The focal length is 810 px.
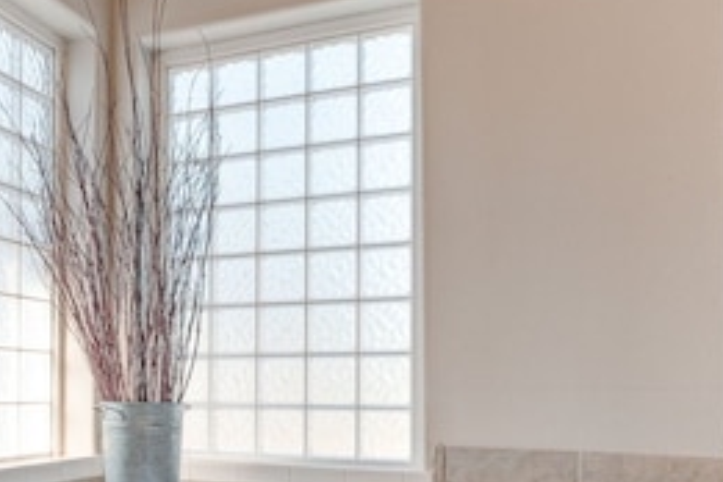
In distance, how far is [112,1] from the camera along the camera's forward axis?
8.69 ft

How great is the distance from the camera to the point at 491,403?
2.17m

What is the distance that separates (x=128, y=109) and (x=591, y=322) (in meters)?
1.50

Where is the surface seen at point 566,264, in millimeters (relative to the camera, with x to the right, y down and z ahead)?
(489, 75, 2176)

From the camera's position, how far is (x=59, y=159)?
8.07ft

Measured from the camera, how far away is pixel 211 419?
2.49 meters

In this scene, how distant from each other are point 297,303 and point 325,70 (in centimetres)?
70

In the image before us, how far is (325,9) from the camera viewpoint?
2.52 metres

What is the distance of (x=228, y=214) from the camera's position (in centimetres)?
259

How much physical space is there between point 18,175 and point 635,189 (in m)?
1.66

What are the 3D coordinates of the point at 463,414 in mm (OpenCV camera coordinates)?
(258, 462, 2178)

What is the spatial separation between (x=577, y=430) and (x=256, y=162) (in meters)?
1.23

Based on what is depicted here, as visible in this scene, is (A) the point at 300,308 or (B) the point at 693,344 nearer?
(B) the point at 693,344

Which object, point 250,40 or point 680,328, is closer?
point 680,328

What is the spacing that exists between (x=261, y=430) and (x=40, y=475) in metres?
0.69

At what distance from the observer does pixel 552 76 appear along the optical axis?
7.41 ft

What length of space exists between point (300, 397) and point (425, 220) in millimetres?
638

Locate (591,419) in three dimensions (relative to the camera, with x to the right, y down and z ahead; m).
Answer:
(0.55, 0.45, 2.10)

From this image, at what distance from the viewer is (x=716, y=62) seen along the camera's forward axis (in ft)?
7.12

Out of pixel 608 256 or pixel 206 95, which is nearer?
pixel 608 256

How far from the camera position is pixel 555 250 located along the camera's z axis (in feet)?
7.18
